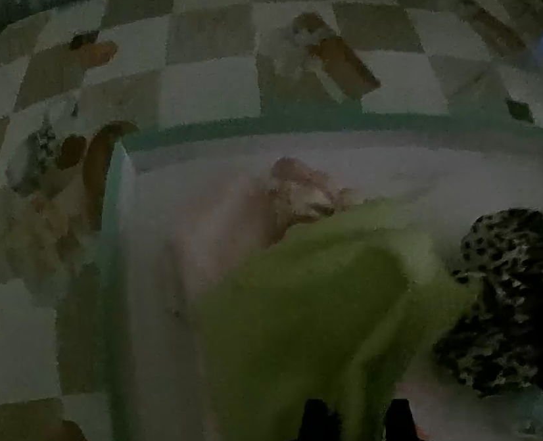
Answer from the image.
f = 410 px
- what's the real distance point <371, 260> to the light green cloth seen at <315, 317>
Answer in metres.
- 0.03 meters
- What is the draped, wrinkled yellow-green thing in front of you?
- A piece of cloth.
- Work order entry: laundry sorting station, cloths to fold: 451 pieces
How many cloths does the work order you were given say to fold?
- The work order says to fold 451 pieces.
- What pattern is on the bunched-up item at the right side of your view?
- It has a black and white spotted pattern, like an animal print.
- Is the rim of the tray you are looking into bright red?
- No, the rim is green.
